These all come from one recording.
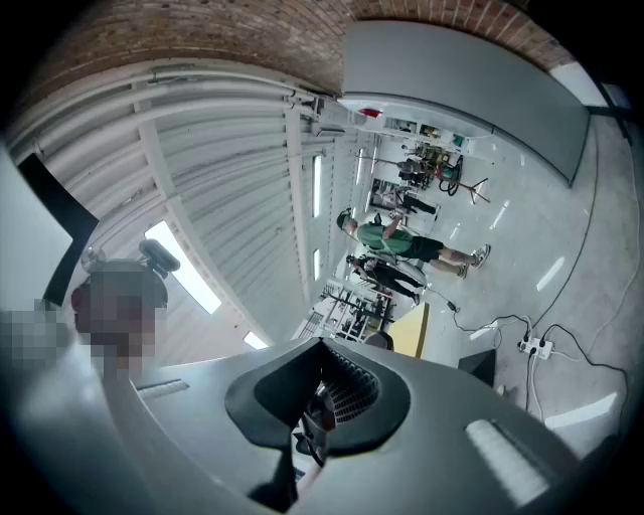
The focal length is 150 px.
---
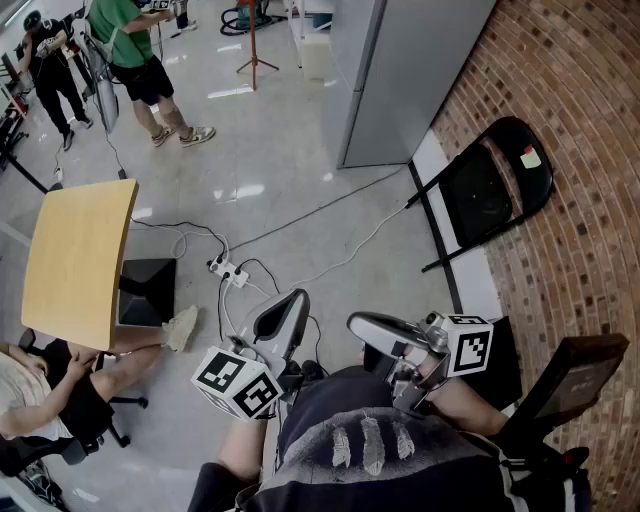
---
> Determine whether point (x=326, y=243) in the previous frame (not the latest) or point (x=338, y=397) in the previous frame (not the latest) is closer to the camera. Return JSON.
{"value": "point (x=338, y=397) in the previous frame (not the latest)"}
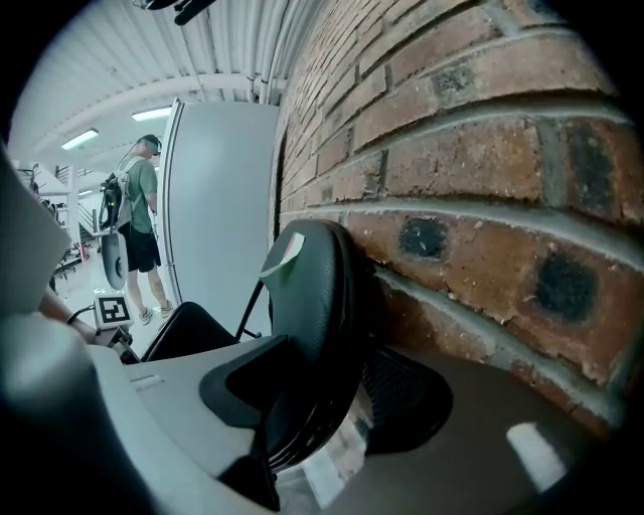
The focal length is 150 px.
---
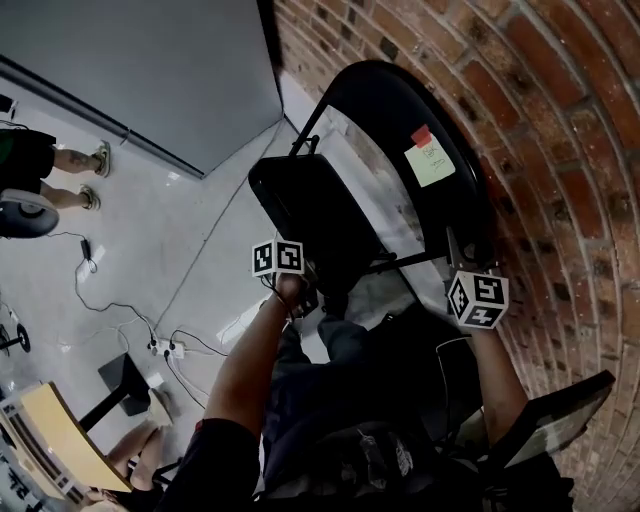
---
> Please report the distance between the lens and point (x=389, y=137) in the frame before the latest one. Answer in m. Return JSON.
{"value_m": 0.10}
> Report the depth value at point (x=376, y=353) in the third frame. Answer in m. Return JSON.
{"value_m": 0.09}
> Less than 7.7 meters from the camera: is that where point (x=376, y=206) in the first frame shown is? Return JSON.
{"value": true}
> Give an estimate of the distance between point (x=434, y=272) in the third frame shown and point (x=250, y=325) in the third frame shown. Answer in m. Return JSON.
{"value_m": 0.93}
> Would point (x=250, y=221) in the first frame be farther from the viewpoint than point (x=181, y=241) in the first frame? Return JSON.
{"value": true}
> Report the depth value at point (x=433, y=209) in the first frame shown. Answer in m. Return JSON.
{"value_m": 2.87}
